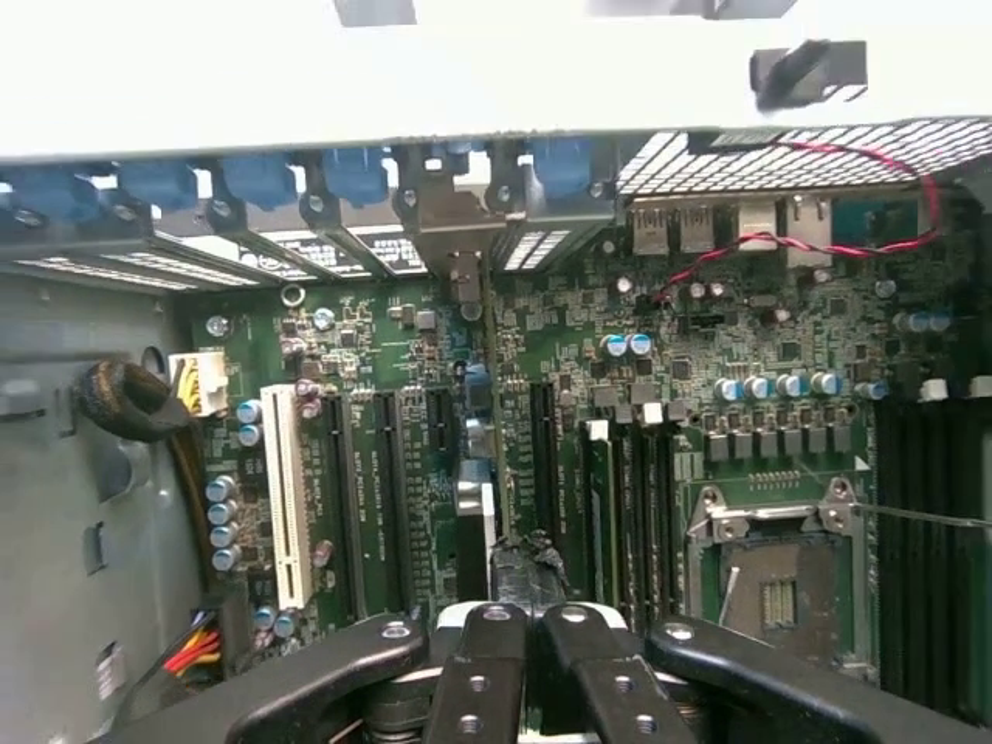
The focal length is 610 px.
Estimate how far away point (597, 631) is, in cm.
10.5
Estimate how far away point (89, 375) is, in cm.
18.0
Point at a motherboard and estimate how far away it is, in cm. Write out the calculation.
Location: (667, 434)
Endpoints: (206, 440), (874, 456)
Size in the image = √((874 - 206)² + (456 - 440)²) = 668 px
True size ≈ 27.4 cm
Distance from the camera = focal length × true size / size in the image = 610 × 27.4 / 668 = 25.0 cm
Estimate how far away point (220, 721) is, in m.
0.076
